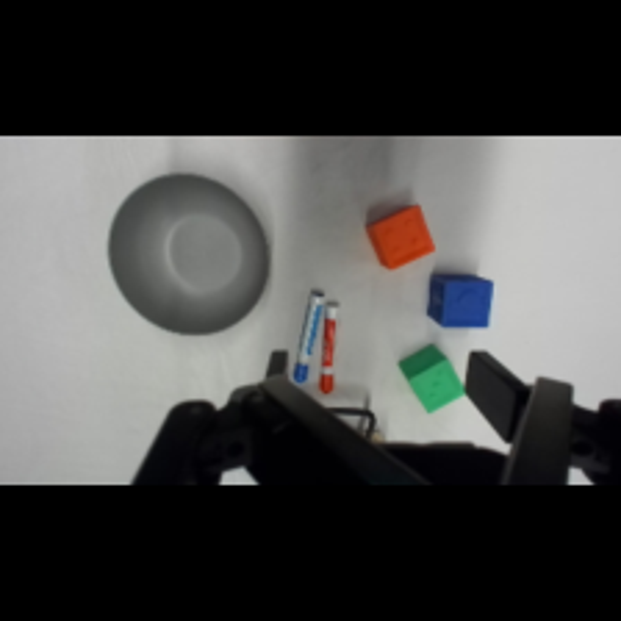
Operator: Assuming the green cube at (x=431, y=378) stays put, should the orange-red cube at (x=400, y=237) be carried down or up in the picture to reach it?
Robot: Down
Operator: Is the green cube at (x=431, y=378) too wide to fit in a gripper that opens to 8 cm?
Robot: No
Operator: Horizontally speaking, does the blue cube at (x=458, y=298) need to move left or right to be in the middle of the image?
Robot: Left
